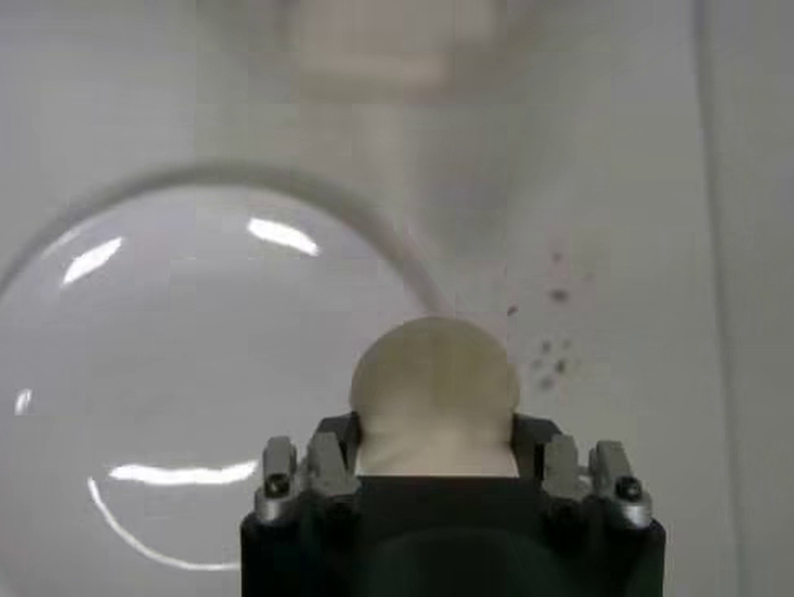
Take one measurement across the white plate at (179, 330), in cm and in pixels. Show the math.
Physical size ≈ 19.8 cm
Edges: (3, 290), (255, 459)
Size in pixels = √((255 − 3)² + (459 − 290)²) = 303 px
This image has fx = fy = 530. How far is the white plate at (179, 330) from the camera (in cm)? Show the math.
Distance from the camera = focal length × physical size ÷ size in pixels = 530 × 19.8 ÷ 303 = 34.6 cm
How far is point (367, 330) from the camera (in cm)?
39.3
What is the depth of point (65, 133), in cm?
37.0
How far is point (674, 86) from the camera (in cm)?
45.9
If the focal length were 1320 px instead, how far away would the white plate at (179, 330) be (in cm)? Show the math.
Distance from the camera = focal length × physical size ÷ size in pixels = 1320 × 19.8 ÷ 303 = 86.3 cm
